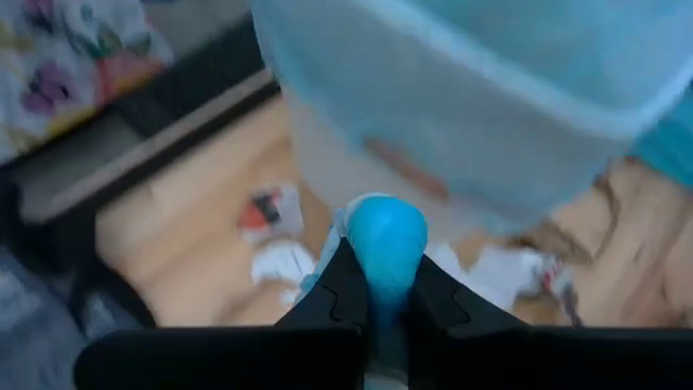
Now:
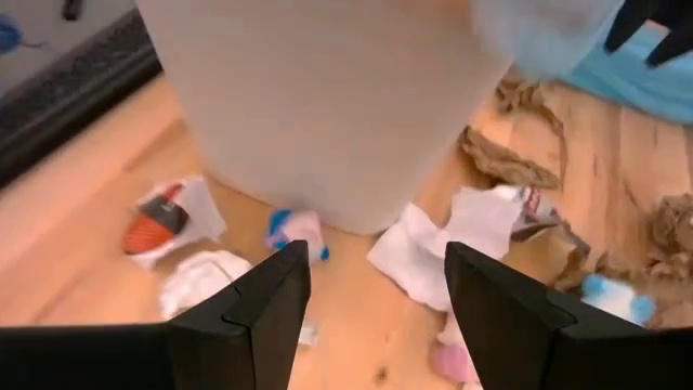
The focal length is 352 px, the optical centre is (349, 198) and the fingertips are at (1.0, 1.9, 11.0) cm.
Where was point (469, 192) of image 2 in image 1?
[498, 248]
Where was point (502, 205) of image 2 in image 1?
[522, 267]
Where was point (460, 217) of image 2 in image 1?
[482, 268]
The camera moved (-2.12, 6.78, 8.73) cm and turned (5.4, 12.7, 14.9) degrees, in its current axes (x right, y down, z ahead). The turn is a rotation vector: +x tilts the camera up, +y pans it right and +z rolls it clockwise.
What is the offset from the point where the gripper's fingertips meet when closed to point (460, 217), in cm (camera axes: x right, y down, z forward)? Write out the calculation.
In image 1: (482, 268)
Lens distortion: small
Corrected for the turn = (482, 268) rotated by (-5.4, -12.7, -14.9) degrees = (418, 272)
Parallax in y = 272 - 217 = 55 px
Pixels from centre = 272 - 198 = 74 px
Depth = (focal length * move down - pixels from centre * move ahead) / parallax = (352 * 6.78 - 74 * 8.73) / 55 = (2386.56 - 646.02) / 55 = 1740.54 / 55 = 31.6 cm
Right of the camera = (x - centre x) * depth / focal length = (460 - 349) * 31.6 / 352 = 10.0 cm
Down from the camera = (y - centre y) * depth / focal length = (217 - 198) * 31.6 / 352 = 1.7 cm
Offset = (right, down, depth) - fingertips = (10.0, 1.7, 31.6) - (1.0, 1.9, 11.0) = (9.0, -0.2, 20.6) cm
Would closing now pinch that exact spot? no
